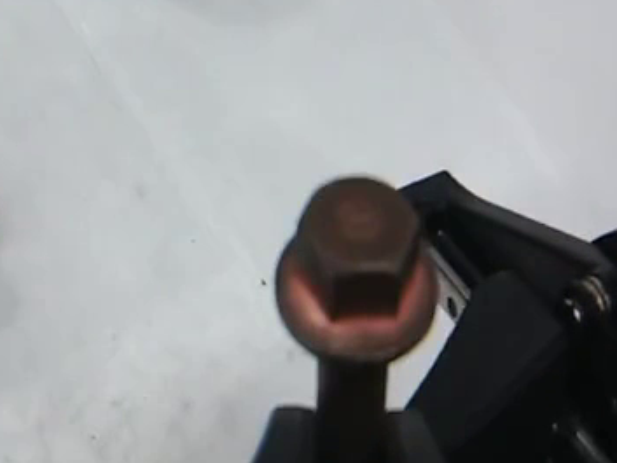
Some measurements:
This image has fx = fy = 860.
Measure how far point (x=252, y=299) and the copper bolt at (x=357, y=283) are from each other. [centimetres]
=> They're about 36.5 cm apart.
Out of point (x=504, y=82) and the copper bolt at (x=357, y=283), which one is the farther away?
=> I think point (x=504, y=82).
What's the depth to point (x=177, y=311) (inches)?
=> Estimated at 16.9 in.
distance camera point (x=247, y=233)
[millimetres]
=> The depth is 477 mm.
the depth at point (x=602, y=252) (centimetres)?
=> It's roughly 18.7 cm from the lens.
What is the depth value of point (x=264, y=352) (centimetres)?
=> It's about 43.9 cm away.
